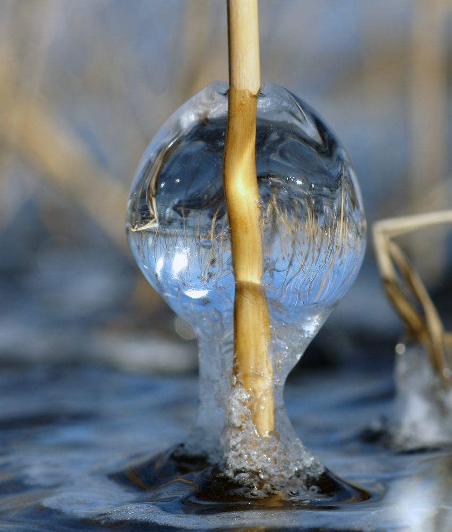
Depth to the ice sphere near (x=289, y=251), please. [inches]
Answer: 7.4 in
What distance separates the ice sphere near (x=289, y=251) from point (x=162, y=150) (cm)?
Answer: 2.8 cm
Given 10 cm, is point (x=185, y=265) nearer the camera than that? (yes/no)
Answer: no
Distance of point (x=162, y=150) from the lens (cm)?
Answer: 19.4 cm
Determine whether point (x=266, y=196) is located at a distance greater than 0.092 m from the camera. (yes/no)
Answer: yes
